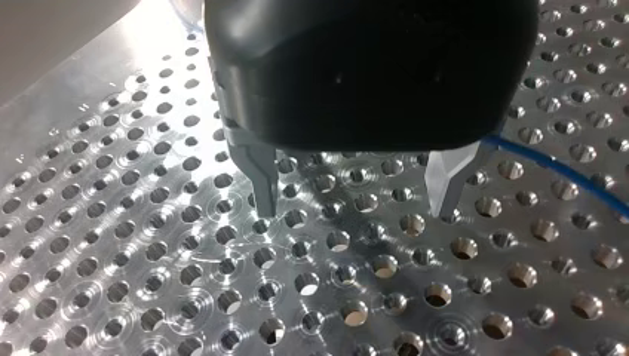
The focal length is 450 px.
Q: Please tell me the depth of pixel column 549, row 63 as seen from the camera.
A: Around 20.6 cm
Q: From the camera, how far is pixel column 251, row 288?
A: Around 16.3 cm
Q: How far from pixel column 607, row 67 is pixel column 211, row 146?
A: Around 18.0 cm
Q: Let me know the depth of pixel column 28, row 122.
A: Around 24.2 cm
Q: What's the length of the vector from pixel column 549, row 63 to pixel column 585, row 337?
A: Around 12.6 cm
